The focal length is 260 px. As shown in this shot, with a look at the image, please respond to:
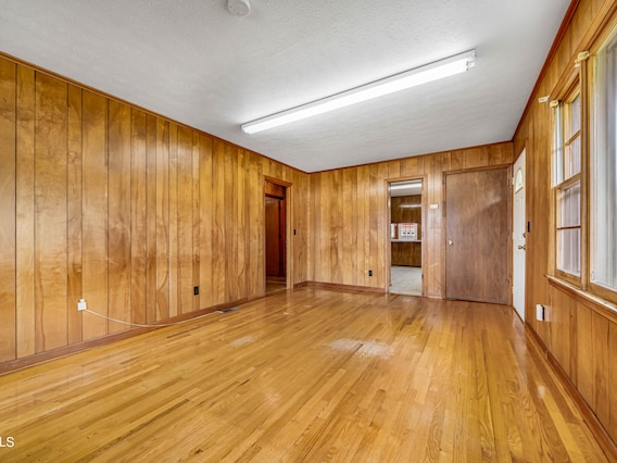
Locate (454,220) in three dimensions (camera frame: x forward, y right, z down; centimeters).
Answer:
(451, 254, -20)

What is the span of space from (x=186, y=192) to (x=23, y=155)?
1.52 meters

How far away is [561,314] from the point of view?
1988 mm

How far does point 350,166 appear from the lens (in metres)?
5.52

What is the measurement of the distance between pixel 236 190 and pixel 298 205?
1766mm

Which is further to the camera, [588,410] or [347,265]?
[347,265]

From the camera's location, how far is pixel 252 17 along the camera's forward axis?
1735 millimetres

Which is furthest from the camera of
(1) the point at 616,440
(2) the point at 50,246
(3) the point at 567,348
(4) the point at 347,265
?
(4) the point at 347,265

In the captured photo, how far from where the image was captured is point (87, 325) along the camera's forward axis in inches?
99.8

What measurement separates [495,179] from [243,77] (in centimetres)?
414

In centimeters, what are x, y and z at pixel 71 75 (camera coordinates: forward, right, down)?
(234, -218, -143)

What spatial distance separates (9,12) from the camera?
165 centimetres

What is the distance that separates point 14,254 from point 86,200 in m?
0.70

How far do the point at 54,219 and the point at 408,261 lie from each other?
909 cm

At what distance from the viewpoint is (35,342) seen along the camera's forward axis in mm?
2224

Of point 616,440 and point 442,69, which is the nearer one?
point 616,440

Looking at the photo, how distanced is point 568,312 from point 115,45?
388cm

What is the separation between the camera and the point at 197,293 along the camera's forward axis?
141 inches

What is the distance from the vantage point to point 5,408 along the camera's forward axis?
166 cm

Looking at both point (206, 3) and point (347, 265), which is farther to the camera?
point (347, 265)

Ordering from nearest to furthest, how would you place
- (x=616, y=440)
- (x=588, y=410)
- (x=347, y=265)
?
(x=616, y=440) → (x=588, y=410) → (x=347, y=265)

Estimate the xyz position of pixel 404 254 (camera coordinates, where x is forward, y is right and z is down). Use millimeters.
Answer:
(9248, 3426, 826)

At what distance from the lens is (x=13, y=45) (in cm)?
195
